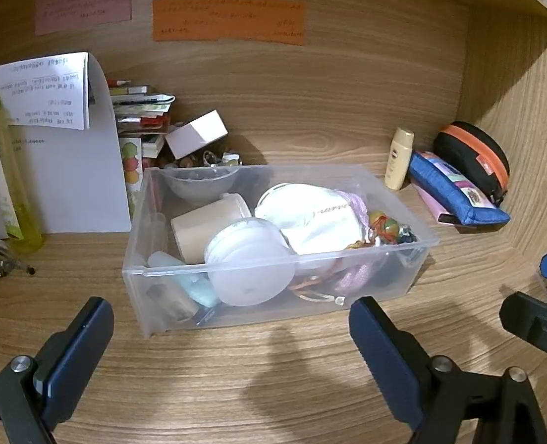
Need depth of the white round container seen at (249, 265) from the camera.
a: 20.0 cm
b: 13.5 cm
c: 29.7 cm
a
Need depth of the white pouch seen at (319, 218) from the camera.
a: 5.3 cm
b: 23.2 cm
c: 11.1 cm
b
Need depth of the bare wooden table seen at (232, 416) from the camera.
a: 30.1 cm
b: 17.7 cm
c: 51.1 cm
b
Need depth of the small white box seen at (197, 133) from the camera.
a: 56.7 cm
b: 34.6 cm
b
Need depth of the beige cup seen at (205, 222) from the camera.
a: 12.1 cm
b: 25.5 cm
b
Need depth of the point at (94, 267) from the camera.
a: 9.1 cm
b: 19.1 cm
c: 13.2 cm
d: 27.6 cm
d
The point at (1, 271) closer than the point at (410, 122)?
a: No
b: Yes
b
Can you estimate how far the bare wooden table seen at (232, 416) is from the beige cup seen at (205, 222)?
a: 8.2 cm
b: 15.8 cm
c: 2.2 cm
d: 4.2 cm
b
